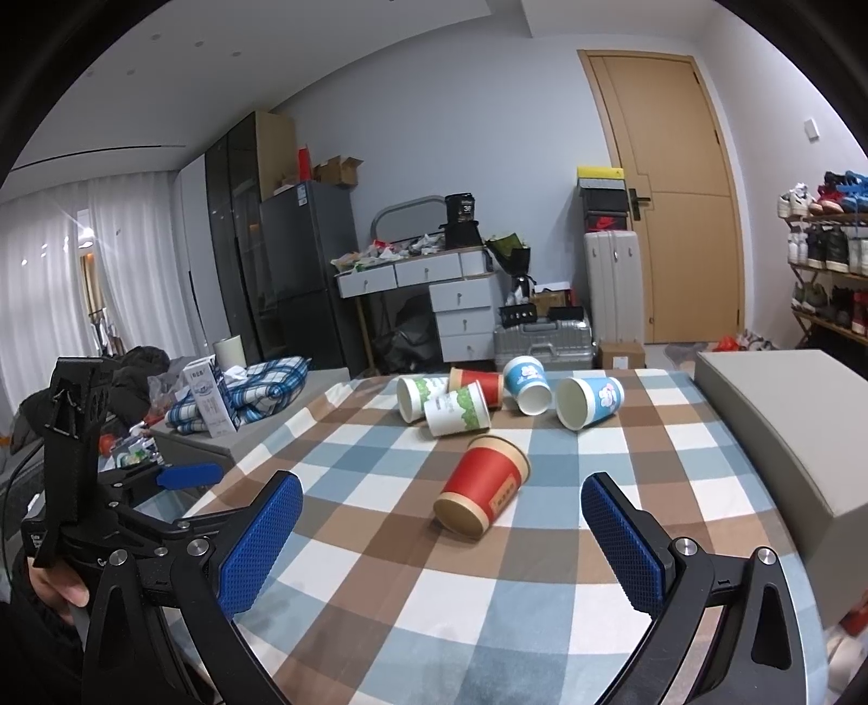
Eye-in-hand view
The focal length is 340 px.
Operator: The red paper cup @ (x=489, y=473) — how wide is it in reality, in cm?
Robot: 5.6 cm
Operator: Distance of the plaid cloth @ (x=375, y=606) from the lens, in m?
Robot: 0.216 m
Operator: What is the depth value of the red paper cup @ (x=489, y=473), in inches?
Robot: 11.1 in
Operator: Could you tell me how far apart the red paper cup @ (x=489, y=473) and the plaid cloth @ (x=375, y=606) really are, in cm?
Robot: 15.1 cm
